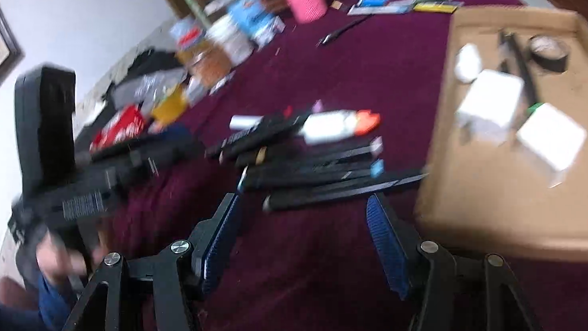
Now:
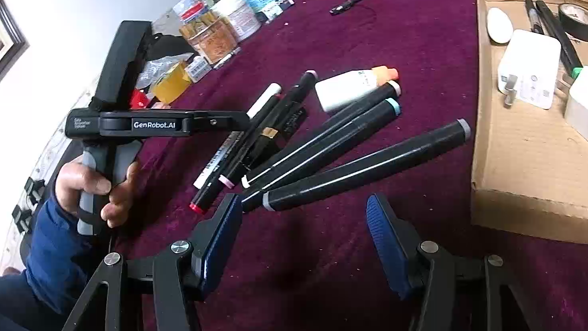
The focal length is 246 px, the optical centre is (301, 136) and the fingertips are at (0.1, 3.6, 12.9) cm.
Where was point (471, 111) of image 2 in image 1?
[433, 149]
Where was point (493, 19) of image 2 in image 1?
[462, 58]
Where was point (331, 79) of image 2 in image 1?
[314, 116]
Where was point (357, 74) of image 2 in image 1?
[337, 114]
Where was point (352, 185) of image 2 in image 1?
[333, 206]
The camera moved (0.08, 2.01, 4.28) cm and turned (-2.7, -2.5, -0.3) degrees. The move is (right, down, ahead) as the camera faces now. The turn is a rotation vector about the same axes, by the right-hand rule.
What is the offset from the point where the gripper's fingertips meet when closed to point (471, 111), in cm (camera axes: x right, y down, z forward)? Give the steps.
Match in image 1: (433, 149)
Lens distortion: too large to triangulate
Depth ≈ 14.6 cm
Right of the camera ≈ 12.3 cm
Down from the camera ≈ -1.8 cm
From the fingertips = (right, down, depth) - fingertips = (12.3, -1.8, 14.6) - (0.1, 3.6, 12.9) = (12.2, -5.4, 1.7) cm
Would closing now pinch that exact spot? no
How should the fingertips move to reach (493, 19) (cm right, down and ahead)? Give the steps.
Match in image 1: (462, 58)
Lens distortion: too large to triangulate
Depth ≈ 15.5 cm
Right of the camera ≈ 17.7 cm
Down from the camera ≈ -10.8 cm
From the fingertips = (right, down, depth) - fingertips = (17.7, -10.8, 15.5) - (0.1, 3.6, 12.9) = (17.6, -14.4, 2.6) cm
Would closing now pinch that exact spot? no
